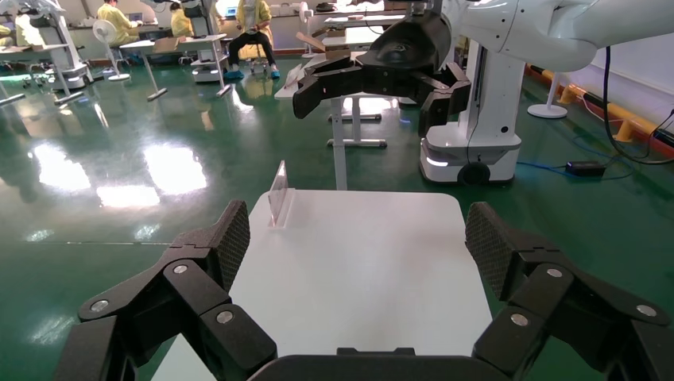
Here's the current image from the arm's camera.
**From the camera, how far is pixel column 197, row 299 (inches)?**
3.6 in.

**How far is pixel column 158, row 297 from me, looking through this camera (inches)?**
4.0 in.

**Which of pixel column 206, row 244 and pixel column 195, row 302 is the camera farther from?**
Pixel column 206, row 244.

